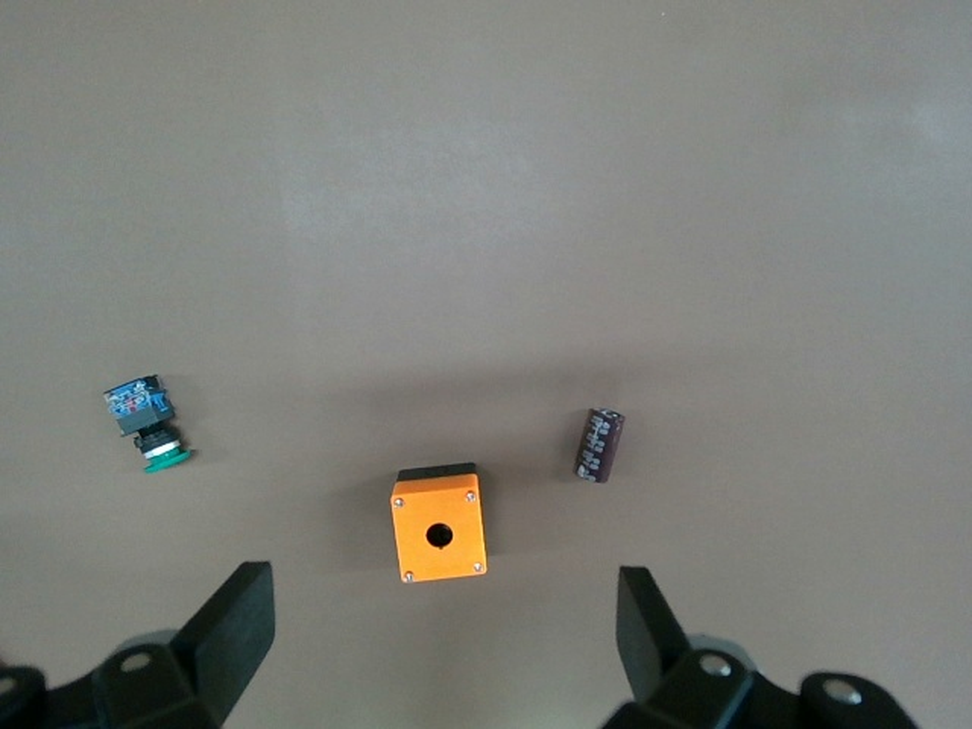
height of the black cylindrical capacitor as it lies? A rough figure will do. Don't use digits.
Twenty-eight millimetres.
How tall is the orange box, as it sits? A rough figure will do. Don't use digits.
Sixty-four millimetres.
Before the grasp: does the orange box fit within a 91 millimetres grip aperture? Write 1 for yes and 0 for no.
1
